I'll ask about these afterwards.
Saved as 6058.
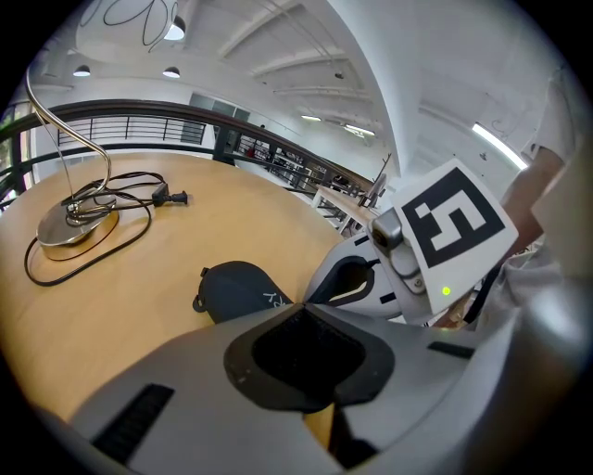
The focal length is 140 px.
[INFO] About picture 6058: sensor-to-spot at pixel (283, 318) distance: 3 in
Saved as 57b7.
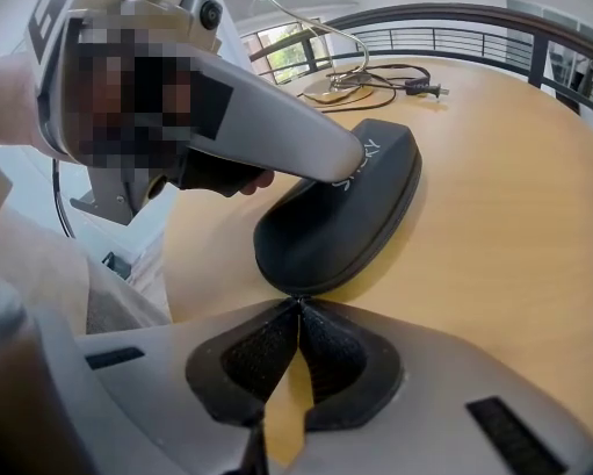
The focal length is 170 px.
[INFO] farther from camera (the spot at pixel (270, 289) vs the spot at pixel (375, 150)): the spot at pixel (270, 289)
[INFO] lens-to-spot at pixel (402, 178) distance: 4 in
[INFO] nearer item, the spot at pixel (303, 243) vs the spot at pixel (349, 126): the spot at pixel (303, 243)
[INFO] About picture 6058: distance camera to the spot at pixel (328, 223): 19 in
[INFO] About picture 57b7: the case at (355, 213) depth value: 3 in
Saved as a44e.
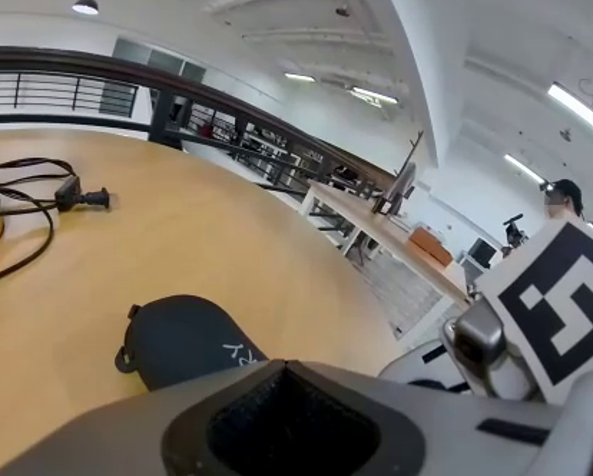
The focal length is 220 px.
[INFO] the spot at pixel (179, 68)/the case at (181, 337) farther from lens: the spot at pixel (179, 68)
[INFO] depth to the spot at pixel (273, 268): 12 in
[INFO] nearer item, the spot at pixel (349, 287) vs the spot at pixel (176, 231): the spot at pixel (176, 231)
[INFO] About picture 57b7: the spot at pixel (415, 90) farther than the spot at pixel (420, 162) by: 4 in
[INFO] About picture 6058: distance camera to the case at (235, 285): 4 in
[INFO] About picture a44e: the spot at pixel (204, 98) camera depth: 32 in
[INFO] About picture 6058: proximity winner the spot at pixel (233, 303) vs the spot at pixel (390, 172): the spot at pixel (233, 303)
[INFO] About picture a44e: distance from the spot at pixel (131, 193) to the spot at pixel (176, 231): 5 in
